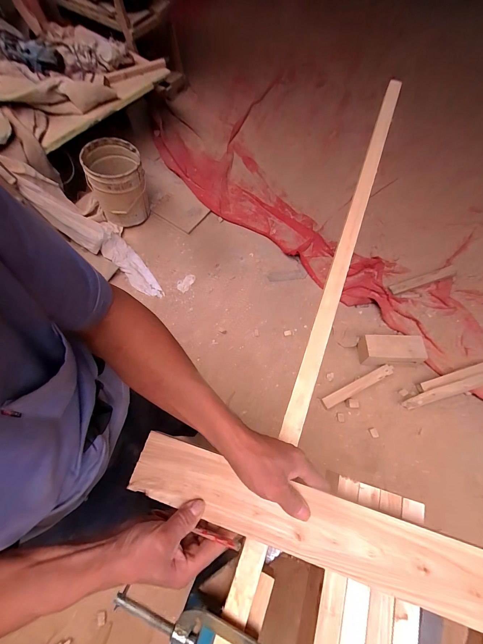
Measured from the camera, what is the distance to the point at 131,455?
1.946ft

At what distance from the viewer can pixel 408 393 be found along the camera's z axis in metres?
1.26

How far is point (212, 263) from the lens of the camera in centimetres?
168.4

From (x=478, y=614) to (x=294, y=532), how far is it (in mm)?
205

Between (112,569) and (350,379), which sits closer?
(112,569)

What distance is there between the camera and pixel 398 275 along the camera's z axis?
1581mm

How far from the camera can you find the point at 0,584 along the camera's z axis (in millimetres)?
271

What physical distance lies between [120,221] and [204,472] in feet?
5.62

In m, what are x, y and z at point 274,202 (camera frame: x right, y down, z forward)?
(0.232, -0.846, 1.908)

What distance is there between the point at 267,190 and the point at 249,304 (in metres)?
0.92

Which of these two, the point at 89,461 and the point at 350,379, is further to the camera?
the point at 350,379

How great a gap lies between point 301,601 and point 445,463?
0.79 meters

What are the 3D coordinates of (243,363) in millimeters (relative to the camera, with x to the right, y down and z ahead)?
(8, 211, 1387)

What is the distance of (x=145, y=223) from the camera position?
1.73 metres

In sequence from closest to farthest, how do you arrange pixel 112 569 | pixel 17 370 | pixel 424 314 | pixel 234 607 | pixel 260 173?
1. pixel 17 370
2. pixel 112 569
3. pixel 234 607
4. pixel 424 314
5. pixel 260 173

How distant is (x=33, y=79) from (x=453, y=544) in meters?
2.37

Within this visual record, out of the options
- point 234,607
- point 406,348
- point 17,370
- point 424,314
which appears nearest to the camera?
point 17,370

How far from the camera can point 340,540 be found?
12.83 inches

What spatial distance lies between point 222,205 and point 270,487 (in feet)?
6.21

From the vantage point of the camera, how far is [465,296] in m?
1.49

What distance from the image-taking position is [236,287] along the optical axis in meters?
1.60

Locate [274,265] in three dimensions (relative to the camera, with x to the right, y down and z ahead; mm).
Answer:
(201, -348, 1659)

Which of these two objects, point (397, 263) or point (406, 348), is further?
point (397, 263)
